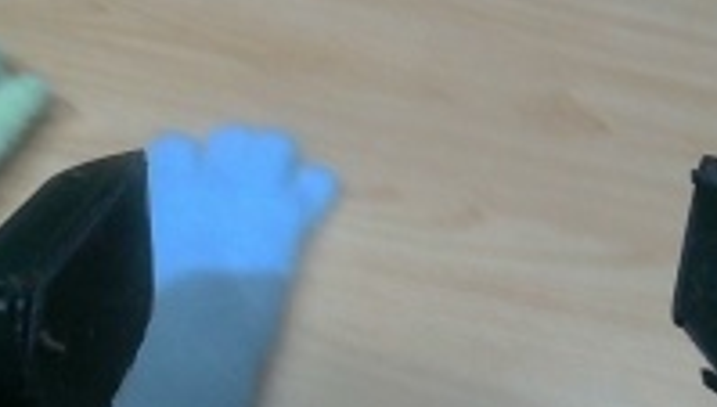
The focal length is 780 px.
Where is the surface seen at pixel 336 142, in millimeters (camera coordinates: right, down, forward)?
(-9, -25, 314)

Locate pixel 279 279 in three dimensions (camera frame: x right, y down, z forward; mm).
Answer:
(-26, 25, 259)

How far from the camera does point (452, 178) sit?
308 millimetres

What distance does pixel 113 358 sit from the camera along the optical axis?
0.278 ft

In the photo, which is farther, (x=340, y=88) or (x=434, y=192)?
(x=340, y=88)

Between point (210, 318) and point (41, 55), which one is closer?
point (210, 318)

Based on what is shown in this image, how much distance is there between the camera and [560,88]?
34.4cm

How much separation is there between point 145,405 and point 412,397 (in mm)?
82

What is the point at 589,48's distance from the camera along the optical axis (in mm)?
362

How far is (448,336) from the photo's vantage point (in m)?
0.266

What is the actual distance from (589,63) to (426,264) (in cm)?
13.8

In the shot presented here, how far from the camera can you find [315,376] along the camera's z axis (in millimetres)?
253

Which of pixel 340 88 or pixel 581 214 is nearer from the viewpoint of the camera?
pixel 581 214

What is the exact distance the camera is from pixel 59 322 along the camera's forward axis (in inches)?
2.80

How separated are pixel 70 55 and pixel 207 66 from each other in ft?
0.196

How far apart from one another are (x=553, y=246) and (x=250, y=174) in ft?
0.376

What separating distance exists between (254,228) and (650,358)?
14.1cm

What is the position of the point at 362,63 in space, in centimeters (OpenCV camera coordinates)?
(0.1, -6.2, 34.4)

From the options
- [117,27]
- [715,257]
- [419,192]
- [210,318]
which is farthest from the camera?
[117,27]

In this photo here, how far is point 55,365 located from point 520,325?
21.8 centimetres

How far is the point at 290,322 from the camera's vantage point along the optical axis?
0.264 metres

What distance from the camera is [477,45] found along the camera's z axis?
35.7 cm

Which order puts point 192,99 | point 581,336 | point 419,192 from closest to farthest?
1. point 581,336
2. point 419,192
3. point 192,99
